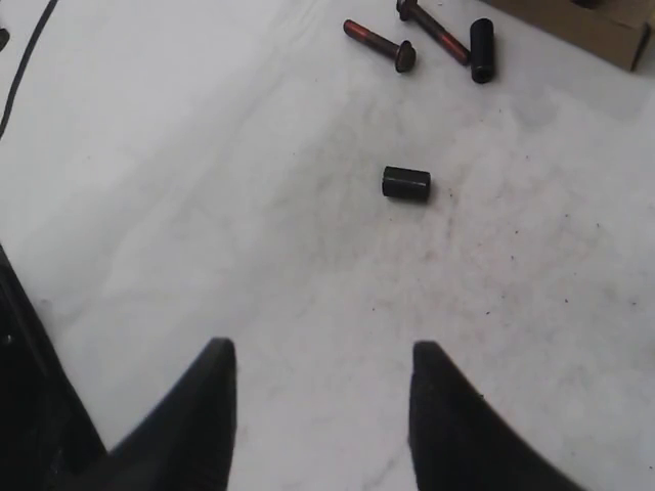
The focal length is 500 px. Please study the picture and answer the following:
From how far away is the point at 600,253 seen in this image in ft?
0.900

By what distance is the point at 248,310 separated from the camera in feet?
1.159

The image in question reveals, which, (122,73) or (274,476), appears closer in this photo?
(274,476)

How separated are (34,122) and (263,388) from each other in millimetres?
344

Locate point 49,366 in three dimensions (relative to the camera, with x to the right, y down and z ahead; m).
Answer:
(-0.203, 0.102, 0.366)

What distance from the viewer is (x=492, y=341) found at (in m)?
0.282

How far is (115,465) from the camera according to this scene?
6.9 centimetres

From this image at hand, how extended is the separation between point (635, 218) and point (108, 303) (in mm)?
366

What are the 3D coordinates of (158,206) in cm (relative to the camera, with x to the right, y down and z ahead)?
(-14.0, -1.5, 40.7)

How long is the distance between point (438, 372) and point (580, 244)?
8.66 inches

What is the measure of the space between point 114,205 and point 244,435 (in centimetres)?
21.9

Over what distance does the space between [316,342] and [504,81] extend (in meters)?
0.208

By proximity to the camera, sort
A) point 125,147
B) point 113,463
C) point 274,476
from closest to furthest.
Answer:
point 113,463, point 274,476, point 125,147

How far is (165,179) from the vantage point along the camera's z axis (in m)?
0.413

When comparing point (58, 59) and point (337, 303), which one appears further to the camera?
point (58, 59)

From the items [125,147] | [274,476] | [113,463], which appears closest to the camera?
[113,463]

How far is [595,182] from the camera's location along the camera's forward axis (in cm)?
28.8

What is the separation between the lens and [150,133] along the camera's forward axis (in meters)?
0.432

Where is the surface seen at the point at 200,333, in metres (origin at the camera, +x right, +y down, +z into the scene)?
(-0.095, 0.078, 0.363)

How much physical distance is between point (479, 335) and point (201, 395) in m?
0.229

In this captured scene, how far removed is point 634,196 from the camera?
0.906 feet

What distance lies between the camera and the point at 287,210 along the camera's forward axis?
1.196ft

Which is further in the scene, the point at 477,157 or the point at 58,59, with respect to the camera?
the point at 58,59
